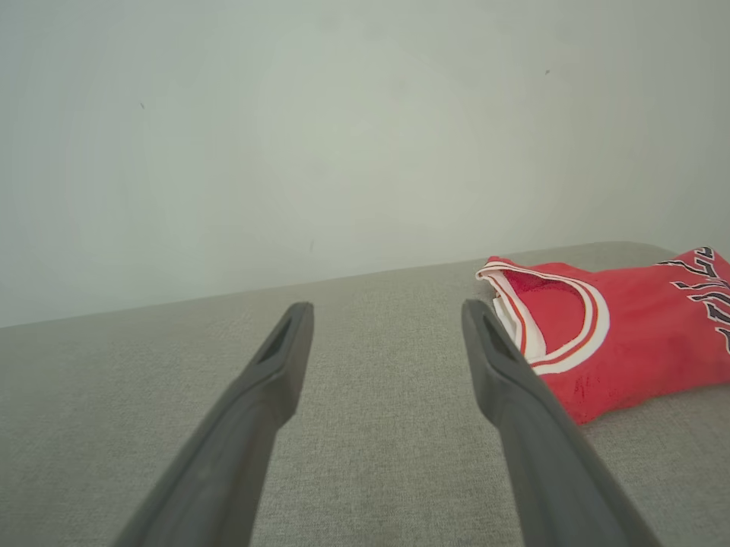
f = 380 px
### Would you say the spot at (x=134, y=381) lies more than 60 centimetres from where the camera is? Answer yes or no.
no

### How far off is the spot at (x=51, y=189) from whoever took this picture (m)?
0.62 metres from the camera.

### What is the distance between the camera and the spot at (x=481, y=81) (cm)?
It's about 52 centimetres away.

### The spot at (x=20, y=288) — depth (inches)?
27 inches from the camera.

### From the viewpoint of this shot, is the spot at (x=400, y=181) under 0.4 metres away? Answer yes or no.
no

